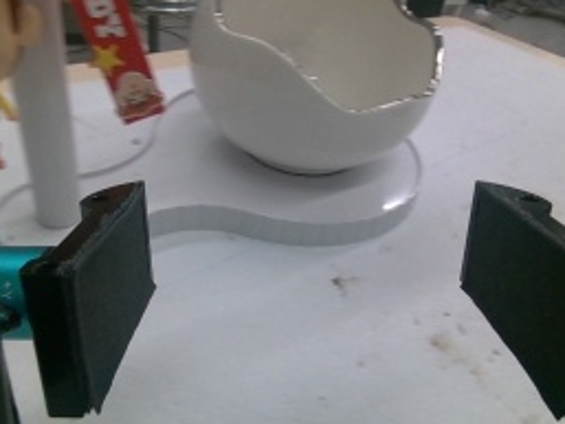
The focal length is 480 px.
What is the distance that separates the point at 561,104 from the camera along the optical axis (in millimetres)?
473

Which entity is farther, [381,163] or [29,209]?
[381,163]

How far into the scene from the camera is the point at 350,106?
1.017ft

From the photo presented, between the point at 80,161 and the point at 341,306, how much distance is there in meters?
0.159

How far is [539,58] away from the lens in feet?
1.925

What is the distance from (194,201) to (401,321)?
11.4cm

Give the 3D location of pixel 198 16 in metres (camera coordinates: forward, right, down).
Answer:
(0.236, -0.042, -0.098)

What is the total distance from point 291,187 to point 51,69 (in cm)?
13.4

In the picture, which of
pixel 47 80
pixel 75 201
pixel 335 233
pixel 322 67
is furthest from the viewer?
pixel 322 67

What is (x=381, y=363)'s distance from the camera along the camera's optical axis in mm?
197

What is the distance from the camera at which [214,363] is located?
0.184 metres

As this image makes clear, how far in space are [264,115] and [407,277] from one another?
107 mm

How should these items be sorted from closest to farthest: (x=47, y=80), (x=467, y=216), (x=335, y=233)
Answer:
(x=47, y=80) < (x=335, y=233) < (x=467, y=216)

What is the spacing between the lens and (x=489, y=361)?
0.207 meters

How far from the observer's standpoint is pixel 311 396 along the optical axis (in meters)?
0.179

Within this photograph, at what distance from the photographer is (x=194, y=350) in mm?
187

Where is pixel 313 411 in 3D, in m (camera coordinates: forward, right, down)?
(0.175, 0.011, 0.073)

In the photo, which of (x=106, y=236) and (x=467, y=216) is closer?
(x=106, y=236)

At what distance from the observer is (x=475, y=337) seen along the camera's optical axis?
0.216 meters

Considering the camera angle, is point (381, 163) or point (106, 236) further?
point (381, 163)

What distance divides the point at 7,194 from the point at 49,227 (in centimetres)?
4.0

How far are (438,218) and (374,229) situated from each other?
0.167 ft

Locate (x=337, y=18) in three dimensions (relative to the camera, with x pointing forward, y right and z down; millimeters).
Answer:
(300, 34, -122)
